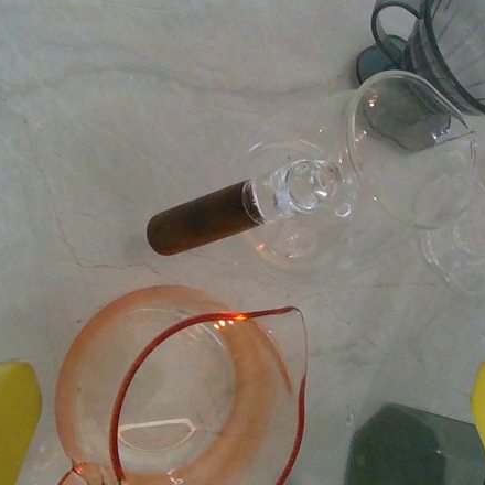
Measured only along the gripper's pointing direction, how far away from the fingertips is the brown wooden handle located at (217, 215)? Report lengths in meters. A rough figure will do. Roughly 0.10 m.
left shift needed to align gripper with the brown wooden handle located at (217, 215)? yes
